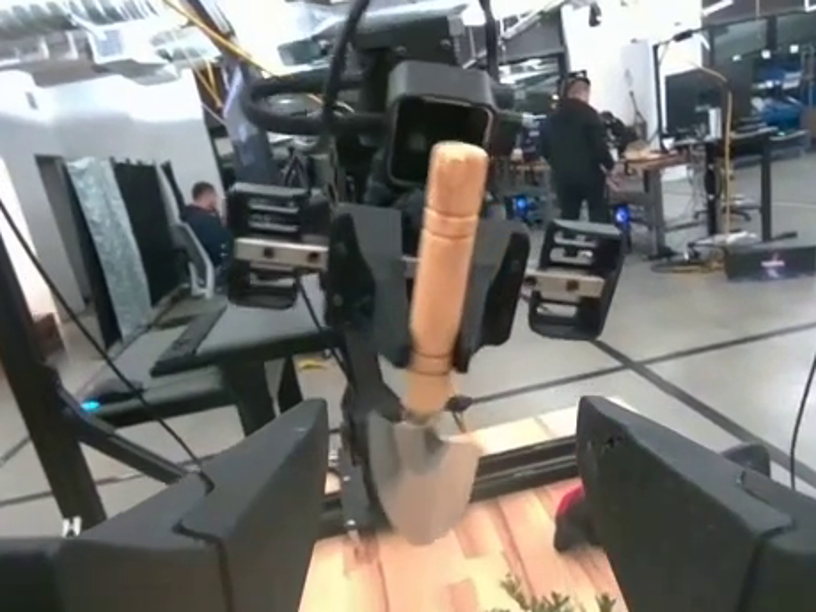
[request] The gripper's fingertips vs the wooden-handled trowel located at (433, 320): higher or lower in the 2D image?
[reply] The gripper's fingertips are lower in the 2D image.
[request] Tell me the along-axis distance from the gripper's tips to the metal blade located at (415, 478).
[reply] 8.4 cm along the approach axis.
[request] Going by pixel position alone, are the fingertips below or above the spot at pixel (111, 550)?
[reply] In the photo, the fingertips are above the spot at pixel (111, 550).
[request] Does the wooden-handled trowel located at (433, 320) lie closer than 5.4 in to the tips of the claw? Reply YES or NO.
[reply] YES
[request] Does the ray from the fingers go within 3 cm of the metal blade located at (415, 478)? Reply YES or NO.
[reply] NO
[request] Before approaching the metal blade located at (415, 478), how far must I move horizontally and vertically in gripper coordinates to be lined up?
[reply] Go 0.5 cm to the left and 7.3 cm down.
